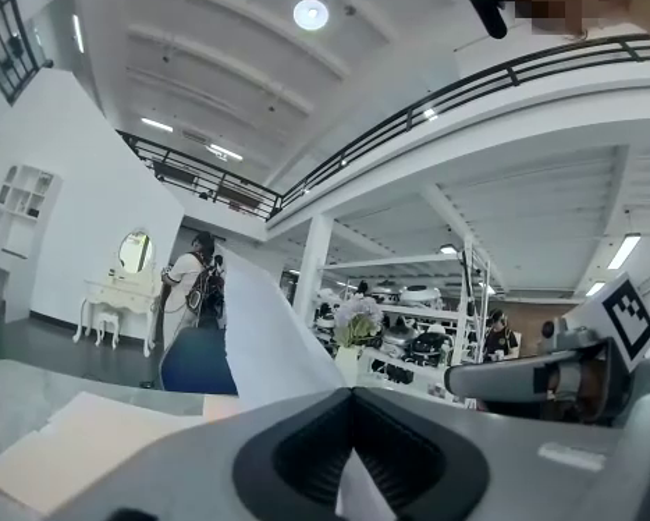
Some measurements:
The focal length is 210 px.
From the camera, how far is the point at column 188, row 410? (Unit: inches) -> 14.8 inches
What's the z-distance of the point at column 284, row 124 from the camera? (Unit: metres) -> 5.889 metres
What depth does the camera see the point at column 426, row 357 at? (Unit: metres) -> 1.311 metres
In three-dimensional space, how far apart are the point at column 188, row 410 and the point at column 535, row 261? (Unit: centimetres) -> 507.7 centimetres
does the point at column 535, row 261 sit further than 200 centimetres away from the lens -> yes
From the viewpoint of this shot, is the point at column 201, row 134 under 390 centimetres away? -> no
